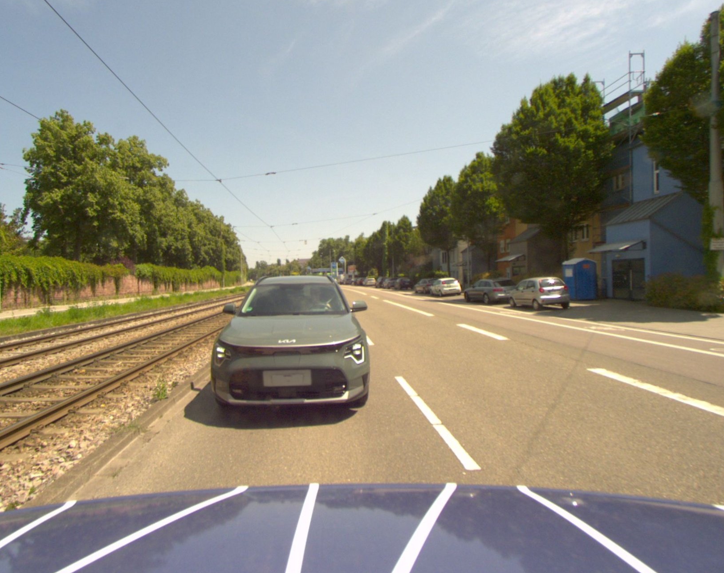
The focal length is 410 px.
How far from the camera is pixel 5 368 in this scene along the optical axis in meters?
7.11

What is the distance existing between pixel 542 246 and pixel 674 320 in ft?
55.7

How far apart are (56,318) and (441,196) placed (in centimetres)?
4001

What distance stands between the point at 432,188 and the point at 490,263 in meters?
14.2

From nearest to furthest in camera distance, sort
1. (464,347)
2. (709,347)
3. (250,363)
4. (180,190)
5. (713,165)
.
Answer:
1. (250,363)
2. (464,347)
3. (709,347)
4. (713,165)
5. (180,190)

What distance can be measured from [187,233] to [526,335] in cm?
5045

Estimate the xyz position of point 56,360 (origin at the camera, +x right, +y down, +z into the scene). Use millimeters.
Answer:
(-7024, 1701, 8493)

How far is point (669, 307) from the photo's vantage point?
18019 millimetres

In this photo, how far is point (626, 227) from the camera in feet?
72.2

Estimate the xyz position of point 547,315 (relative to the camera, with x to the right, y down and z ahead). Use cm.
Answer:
(792, 124, 1894)

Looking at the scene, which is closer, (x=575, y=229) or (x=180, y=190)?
(x=575, y=229)

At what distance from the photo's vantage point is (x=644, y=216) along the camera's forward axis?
21.2 meters

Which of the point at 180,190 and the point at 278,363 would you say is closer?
the point at 278,363

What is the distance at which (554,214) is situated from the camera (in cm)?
2536

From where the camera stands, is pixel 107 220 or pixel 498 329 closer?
pixel 498 329

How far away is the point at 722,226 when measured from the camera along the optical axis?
2003 cm

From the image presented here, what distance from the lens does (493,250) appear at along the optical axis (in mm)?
38418

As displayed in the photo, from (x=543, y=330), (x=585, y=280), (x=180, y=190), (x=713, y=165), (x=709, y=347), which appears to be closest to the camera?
(x=709, y=347)

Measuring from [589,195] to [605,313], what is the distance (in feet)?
31.9

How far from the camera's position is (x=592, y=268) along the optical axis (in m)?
22.9

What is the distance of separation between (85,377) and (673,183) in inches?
985

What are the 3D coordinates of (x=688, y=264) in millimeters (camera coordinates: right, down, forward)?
(14734, -1010, 20637)

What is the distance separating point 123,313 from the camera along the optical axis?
56.3ft
